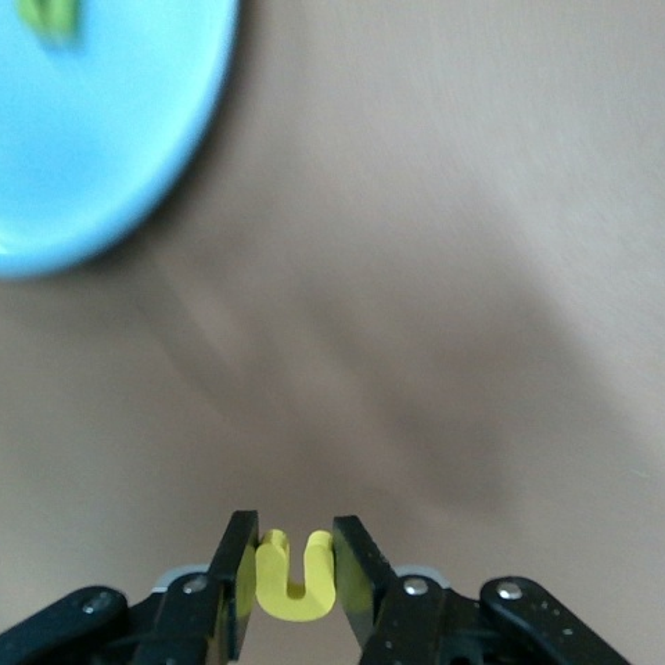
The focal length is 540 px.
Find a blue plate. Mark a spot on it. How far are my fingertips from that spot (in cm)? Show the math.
Where the fingertips would meet: at (299, 541), depth ≈ 16.4 cm
Blue plate: at (31, 148), depth ≈ 20.1 cm
Ahead = object depth - fingertip depth = 20.1 - 16.4 = 3.7 cm
Right of the fingertips ≈ -10.4 cm
Down from the fingertips ≈ -13.4 cm
Distance = sqrt(ahead^2 + right^2 + down^2) = sqrt(3.7^2 + (-10.4)^2 + (-13.4)^2) = 17.4 cm
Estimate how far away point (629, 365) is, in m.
0.173
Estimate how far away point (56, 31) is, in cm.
18.9
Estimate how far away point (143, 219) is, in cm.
20.4
